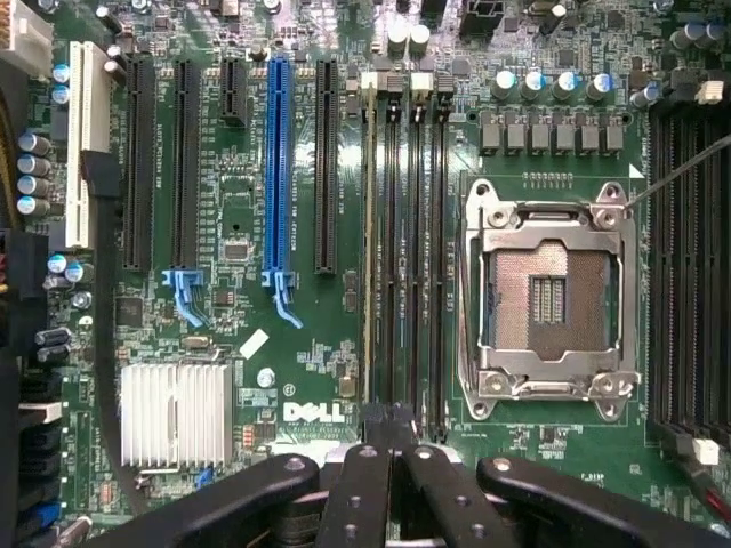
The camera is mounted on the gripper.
- Please compare the open CPU socket at [549, 299] and pixel [417, 481] and say which is nearer to the camera.
- pixel [417, 481]
- the depth at pixel [310, 174]? Write numbers in words.
- twenty centimetres
- Estimate how far from the lens the motherboard at [297, 343] is. Write numbers in words.
- twenty centimetres
- How far is pixel [588, 271] from where the picture was taken? Write numbers in words.
- nineteen centimetres
- Find the real distance, not the image one, between the open CPU socket at [549, 299] and the motherboard at [297, 343]. Write numbers in words.
- eleven centimetres
- How far from the camera would you say pixel [30, 178] is? Write numbers in words.
- nineteen centimetres
